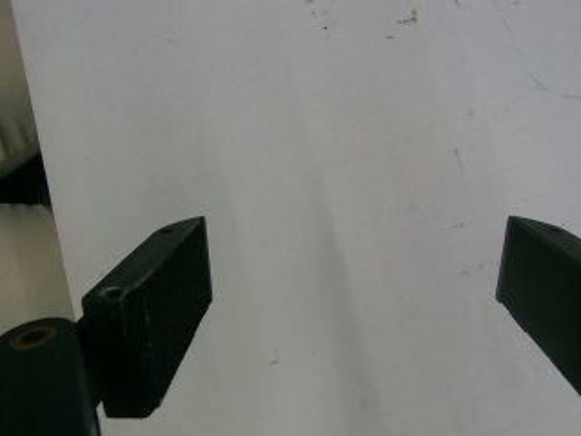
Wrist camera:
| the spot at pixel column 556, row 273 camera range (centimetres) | 7.9 |
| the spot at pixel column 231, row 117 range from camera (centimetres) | 24.0 |
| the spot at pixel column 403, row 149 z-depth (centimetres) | 23.0 |
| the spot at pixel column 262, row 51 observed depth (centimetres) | 24.6 |
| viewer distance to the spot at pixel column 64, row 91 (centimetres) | 24.8 |
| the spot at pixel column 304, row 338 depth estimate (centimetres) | 21.6 |
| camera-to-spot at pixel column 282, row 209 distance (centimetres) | 22.9 |
